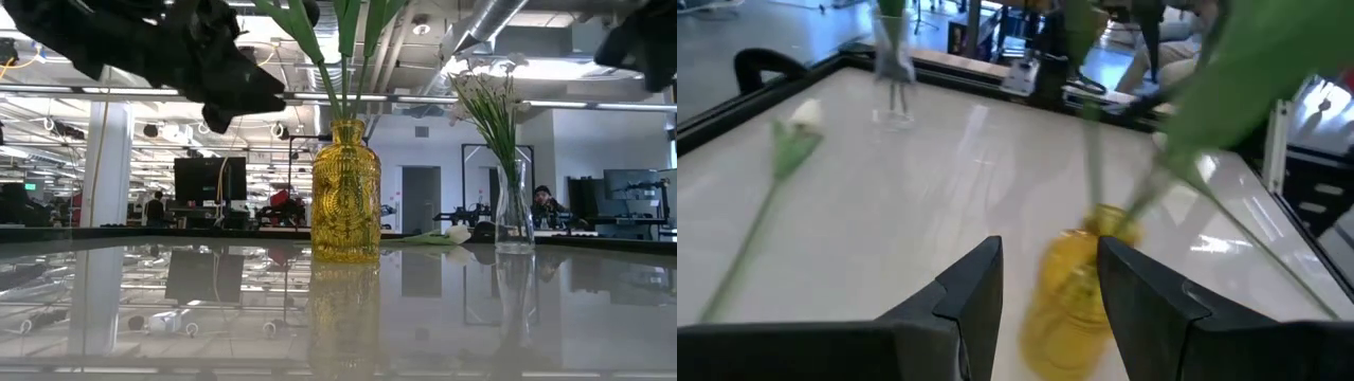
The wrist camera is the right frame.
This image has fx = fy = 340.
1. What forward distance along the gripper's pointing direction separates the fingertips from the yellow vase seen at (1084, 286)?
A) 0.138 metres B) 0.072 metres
B)
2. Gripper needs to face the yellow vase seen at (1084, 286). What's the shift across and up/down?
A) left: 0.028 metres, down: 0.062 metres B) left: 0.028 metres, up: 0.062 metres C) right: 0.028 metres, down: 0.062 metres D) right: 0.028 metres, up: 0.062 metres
C)
